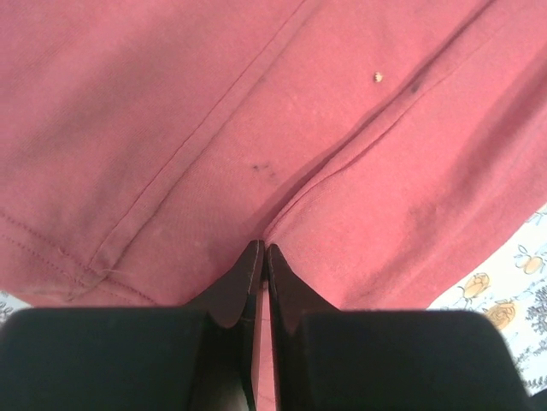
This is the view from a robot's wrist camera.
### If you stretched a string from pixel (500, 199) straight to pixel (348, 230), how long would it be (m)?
around 0.083 m

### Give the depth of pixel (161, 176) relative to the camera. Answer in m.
around 0.136 m

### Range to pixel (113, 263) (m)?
around 0.147 m

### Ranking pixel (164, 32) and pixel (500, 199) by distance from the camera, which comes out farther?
pixel (500, 199)

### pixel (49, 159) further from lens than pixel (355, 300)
no

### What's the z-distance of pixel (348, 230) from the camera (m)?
around 0.161 m

